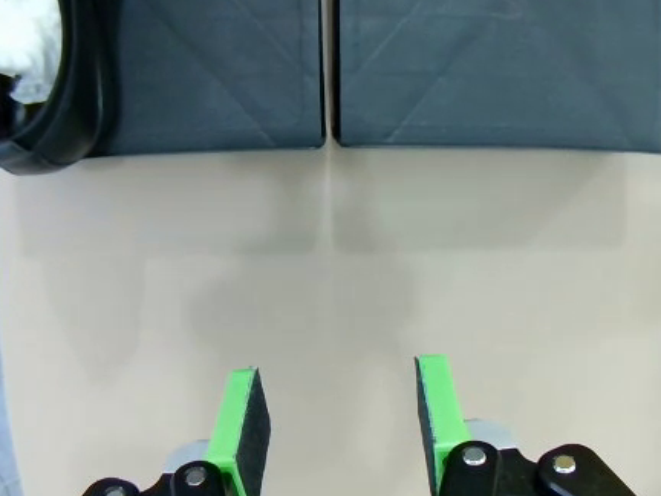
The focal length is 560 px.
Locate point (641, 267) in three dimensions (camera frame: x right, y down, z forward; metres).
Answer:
(0.240, 0.016, 0.383)

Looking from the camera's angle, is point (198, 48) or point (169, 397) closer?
point (198, 48)

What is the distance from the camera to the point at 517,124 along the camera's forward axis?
12.32 inches

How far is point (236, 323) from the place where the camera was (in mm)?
380

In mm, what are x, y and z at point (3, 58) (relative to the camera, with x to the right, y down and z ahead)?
(-162, -93, 231)

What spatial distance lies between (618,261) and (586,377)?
0.092 meters

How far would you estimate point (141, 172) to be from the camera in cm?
37.3

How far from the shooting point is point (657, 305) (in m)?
0.385

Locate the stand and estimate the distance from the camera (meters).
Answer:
[499,2], 0.292 meters

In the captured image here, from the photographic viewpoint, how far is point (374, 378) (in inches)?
15.09

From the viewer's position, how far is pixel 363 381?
383 mm

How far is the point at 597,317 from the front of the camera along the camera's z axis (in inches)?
15.14

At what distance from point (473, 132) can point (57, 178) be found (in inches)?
11.43

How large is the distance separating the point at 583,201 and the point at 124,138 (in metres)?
0.318

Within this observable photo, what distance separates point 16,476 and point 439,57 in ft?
5.138

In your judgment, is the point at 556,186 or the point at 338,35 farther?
the point at 556,186

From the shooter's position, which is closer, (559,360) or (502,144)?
(502,144)

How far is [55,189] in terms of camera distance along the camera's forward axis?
1.221 feet
